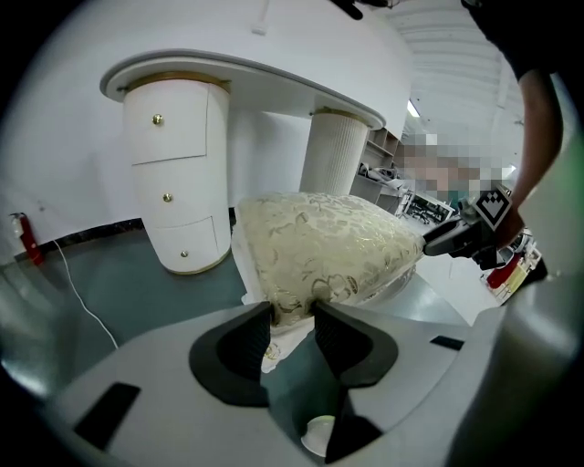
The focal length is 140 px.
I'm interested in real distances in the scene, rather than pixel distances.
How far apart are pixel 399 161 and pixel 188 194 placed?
2.067 meters

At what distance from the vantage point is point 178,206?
357 mm

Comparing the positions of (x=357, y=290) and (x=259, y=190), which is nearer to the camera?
(x=357, y=290)

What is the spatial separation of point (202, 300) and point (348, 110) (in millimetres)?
941

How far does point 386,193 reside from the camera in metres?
1.005

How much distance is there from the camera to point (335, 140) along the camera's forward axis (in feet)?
1.720

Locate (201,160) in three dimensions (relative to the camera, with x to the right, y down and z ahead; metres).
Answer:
(-0.280, -0.230, 0.349)

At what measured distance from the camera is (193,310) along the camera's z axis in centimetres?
39.7

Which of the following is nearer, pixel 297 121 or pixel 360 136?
pixel 360 136

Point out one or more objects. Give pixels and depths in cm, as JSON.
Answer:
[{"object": "white dressing table", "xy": [179, 181], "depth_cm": 32.6}]

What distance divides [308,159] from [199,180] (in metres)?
0.507

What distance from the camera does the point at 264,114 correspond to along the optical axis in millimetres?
679

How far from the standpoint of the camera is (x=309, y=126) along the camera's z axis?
0.846 metres

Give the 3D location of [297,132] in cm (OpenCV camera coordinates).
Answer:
(3.2, -71.8, 83.8)

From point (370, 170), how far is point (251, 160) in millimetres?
977

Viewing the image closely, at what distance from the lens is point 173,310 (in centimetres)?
37.0

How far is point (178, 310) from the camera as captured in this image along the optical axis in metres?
0.377

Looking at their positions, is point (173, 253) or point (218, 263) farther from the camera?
point (218, 263)
